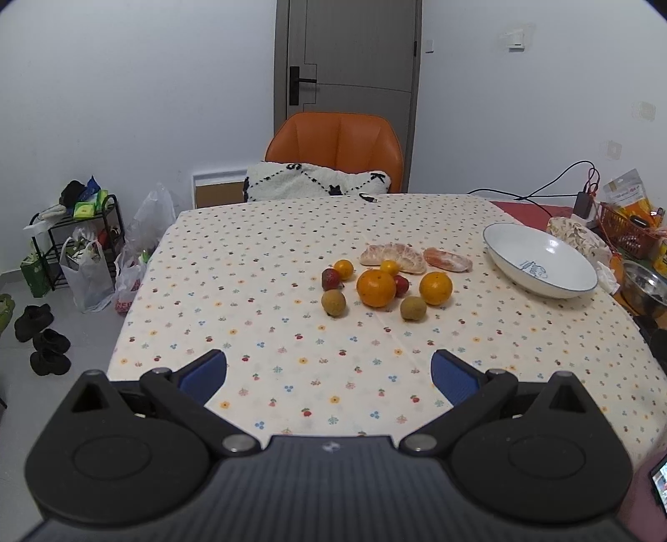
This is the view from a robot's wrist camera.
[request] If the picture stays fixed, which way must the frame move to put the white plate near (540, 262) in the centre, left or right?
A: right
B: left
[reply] A
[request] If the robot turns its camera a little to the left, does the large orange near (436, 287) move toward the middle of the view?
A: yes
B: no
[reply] B
